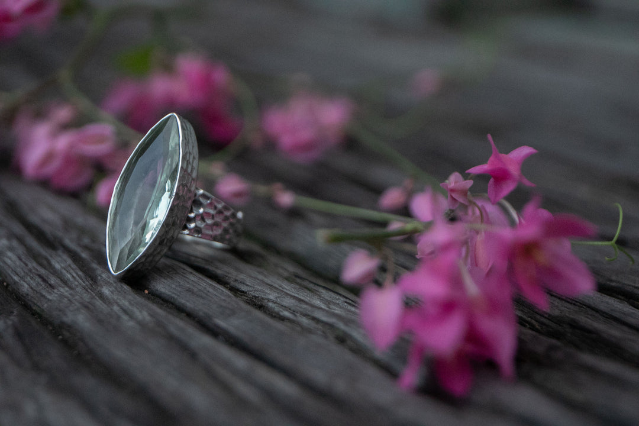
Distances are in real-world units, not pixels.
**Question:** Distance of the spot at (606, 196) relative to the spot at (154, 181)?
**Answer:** approx. 10.9 centimeters

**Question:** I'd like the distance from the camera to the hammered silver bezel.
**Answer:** approx. 11.1 centimeters

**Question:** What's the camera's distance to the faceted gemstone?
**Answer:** approx. 11.9 centimeters

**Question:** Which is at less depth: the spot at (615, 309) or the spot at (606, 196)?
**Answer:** the spot at (615, 309)

